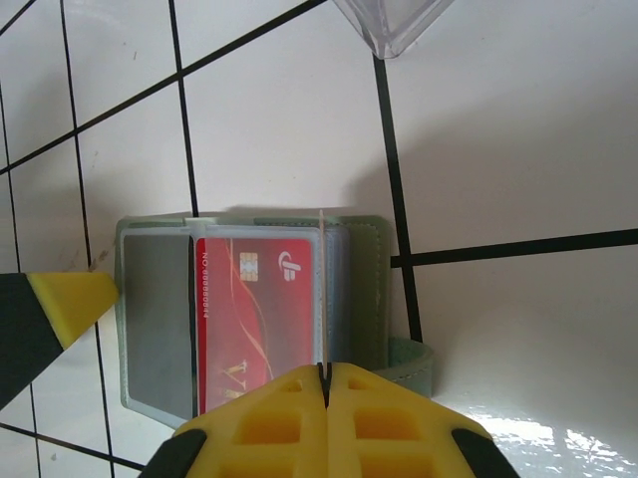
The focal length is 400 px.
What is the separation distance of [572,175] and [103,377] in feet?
0.854

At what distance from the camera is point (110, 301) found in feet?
0.626

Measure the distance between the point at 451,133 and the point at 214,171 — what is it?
104 mm

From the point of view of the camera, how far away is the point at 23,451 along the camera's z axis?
30.0cm

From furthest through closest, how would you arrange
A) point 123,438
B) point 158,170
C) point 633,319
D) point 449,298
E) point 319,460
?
point 123,438 > point 158,170 > point 449,298 > point 633,319 > point 319,460

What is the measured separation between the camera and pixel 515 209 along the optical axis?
0.113 metres

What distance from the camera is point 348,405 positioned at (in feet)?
0.230

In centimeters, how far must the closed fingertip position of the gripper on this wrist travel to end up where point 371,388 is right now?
1.9

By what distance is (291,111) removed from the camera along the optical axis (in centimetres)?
15.4

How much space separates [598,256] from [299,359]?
0.318 ft

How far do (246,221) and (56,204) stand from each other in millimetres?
170

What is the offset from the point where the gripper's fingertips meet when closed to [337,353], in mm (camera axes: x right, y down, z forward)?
(4, 2, 37)

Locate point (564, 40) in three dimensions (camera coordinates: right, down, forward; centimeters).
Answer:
(6.6, -5.5, 10.5)

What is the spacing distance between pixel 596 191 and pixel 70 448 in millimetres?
326

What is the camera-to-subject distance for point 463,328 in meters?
0.123

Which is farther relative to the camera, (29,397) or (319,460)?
(29,397)

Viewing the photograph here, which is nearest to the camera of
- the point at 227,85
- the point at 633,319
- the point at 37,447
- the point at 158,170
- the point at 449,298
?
the point at 633,319

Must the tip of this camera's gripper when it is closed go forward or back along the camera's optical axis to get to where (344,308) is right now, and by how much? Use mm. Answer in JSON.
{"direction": "forward", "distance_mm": 38}

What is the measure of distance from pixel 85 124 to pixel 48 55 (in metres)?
0.067

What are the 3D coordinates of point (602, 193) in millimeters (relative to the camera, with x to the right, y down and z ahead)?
(75, -13, 102)

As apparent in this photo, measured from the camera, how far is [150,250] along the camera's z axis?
19.2cm

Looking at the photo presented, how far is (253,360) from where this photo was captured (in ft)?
0.496

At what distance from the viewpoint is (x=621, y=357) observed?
4.01 inches

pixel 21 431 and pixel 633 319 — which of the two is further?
pixel 21 431

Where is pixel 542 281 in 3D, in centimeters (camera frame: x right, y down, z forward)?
(6.3, 1.1, 11.1)

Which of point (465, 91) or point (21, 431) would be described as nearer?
point (465, 91)

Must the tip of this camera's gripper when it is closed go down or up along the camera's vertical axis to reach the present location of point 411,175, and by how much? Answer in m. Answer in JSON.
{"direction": "up", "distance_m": 0.057}
